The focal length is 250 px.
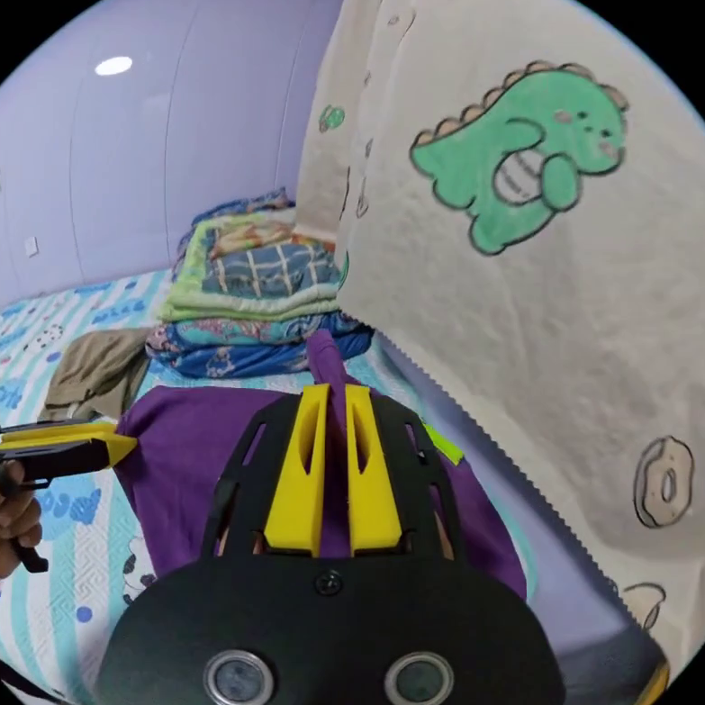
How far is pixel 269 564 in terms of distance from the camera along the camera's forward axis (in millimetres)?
41

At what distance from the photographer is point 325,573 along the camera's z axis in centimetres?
4.0

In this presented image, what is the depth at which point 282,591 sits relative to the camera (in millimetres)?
36

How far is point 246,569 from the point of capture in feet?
0.127

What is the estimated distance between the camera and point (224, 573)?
37 millimetres

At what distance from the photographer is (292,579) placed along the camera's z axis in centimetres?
3.8

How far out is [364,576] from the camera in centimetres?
4.0

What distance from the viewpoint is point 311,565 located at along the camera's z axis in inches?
1.65

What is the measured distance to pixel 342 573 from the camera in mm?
41
